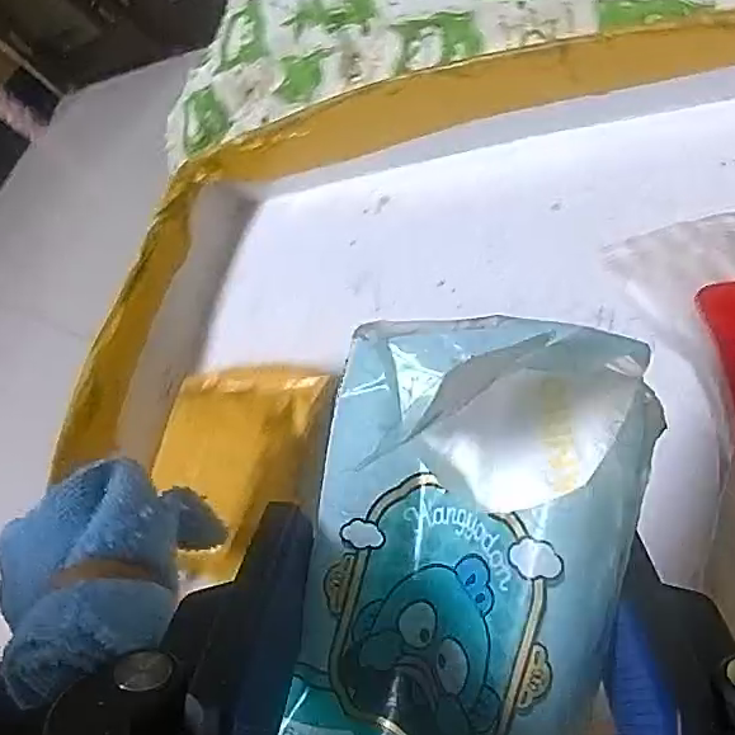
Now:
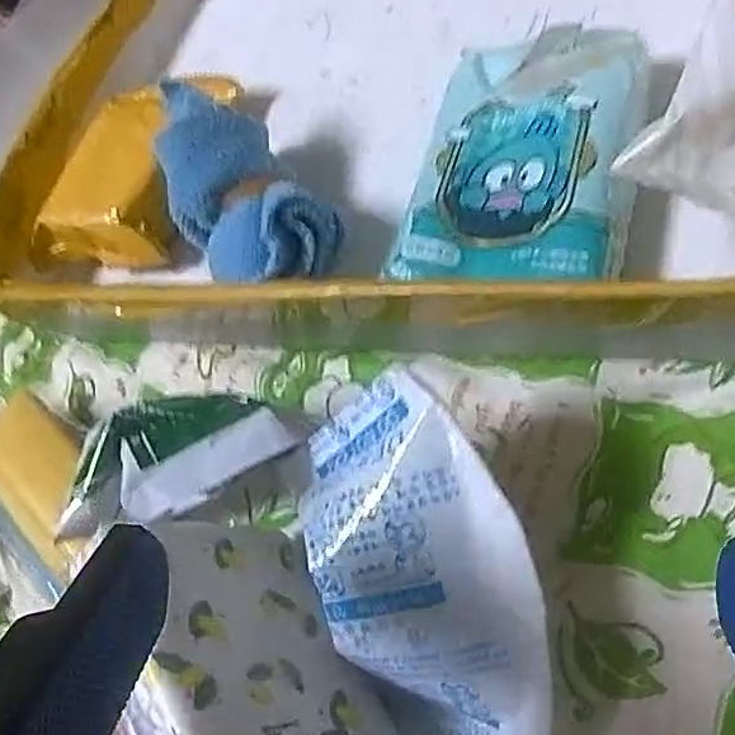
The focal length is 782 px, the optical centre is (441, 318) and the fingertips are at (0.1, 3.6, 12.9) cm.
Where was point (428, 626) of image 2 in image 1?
out of view
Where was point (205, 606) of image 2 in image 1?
out of view
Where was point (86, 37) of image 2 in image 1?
[124, 293]
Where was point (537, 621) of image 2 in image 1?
out of view
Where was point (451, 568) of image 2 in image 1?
out of view
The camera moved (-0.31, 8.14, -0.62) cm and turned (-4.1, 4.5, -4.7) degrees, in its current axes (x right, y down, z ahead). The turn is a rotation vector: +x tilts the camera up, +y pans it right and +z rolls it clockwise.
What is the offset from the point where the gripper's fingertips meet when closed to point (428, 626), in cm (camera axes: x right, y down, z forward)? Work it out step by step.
Same point in image 1: out of view, so can't triangulate
Depth by eye: about 13.5 cm
Right of the camera: about -0.2 cm
Down from the camera: about 5.6 cm
Offset = (right, down, depth) - fingertips = (-0.2, 5.6, 13.5) - (0.1, 3.6, 12.9) = (-0.3, 2.0, 0.6) cm
Between the fingers? no
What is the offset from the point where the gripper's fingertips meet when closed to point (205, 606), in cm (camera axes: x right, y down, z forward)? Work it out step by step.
Same point in image 1: out of view, so can't triangulate
Depth by eye: about 13.6 cm
Right of the camera: about -4.5 cm
Down from the camera: about 5.4 cm
Offset = (right, down, depth) - fingertips = (-4.5, 5.4, 13.6) - (0.1, 3.6, 12.9) = (-4.6, 1.8, 0.7) cm
Between the fingers? no
